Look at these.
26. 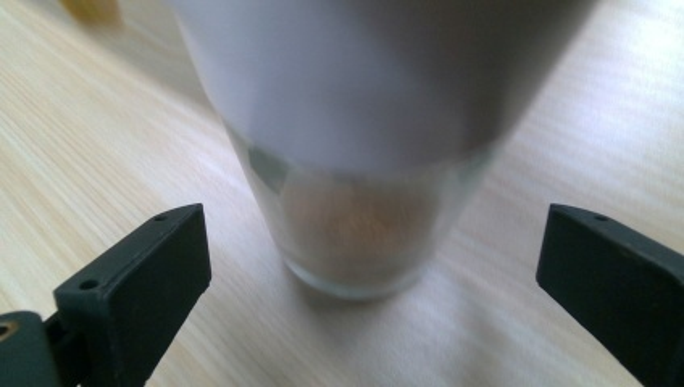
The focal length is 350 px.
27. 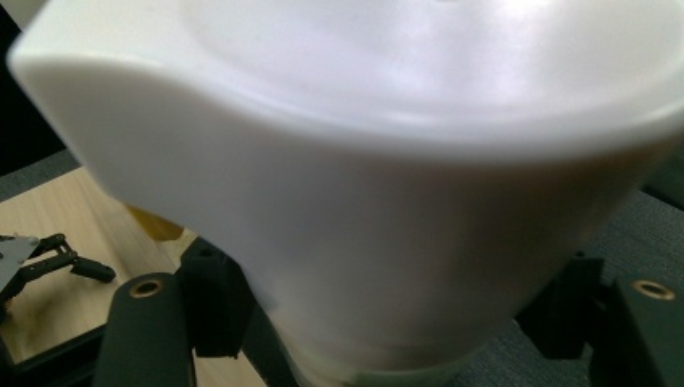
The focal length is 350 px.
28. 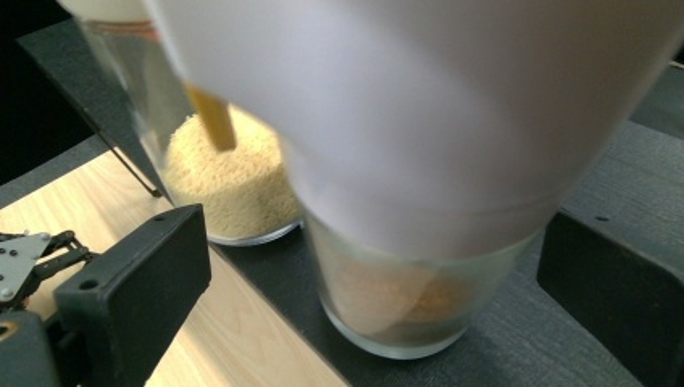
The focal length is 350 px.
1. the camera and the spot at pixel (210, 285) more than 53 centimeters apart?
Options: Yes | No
No
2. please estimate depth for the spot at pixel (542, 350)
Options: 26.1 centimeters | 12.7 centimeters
12.7 centimeters
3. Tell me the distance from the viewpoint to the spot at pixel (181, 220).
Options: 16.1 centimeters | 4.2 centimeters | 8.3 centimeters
8.3 centimeters
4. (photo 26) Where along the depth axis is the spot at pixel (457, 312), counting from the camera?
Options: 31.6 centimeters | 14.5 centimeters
14.5 centimeters
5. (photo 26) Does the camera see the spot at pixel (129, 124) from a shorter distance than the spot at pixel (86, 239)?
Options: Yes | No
No
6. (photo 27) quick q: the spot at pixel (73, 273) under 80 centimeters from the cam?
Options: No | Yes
Yes
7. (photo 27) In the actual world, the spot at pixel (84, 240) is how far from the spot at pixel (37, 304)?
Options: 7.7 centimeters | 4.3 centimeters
7.7 centimeters
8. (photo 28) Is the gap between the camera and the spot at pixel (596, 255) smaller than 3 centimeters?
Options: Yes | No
No
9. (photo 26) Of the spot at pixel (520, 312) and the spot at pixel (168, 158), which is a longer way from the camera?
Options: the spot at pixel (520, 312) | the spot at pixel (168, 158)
the spot at pixel (168, 158)
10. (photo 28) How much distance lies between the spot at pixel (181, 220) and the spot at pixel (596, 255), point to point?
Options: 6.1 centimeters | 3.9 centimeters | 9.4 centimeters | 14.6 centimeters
9.4 centimeters
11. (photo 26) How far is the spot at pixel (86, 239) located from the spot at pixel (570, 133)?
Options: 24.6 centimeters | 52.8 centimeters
24.6 centimeters
